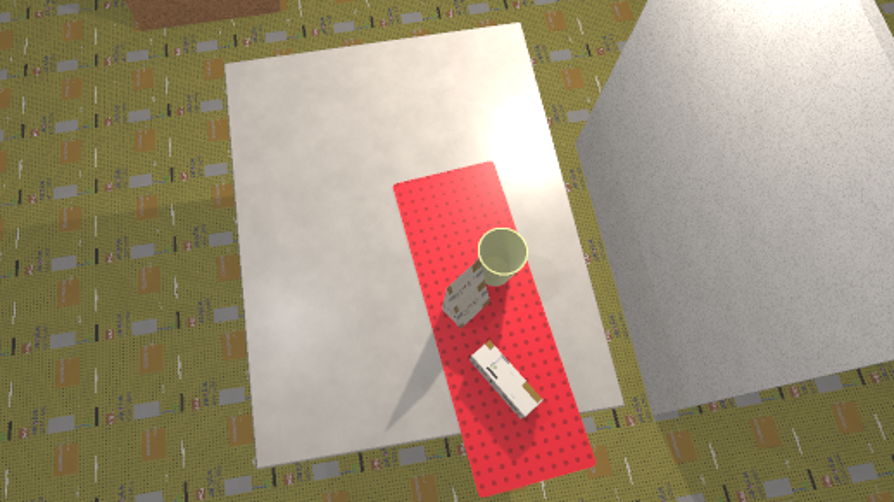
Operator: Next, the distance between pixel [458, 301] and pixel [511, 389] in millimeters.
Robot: about 166 mm
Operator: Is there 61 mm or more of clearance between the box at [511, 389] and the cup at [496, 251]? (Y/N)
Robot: Y
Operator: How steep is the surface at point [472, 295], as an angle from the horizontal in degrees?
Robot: about 72 degrees
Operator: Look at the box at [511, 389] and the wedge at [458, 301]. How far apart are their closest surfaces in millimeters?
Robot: about 50 mm
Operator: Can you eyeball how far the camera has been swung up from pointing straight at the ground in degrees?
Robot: about 19 degrees
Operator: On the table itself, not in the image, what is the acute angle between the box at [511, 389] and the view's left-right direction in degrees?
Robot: about 49 degrees
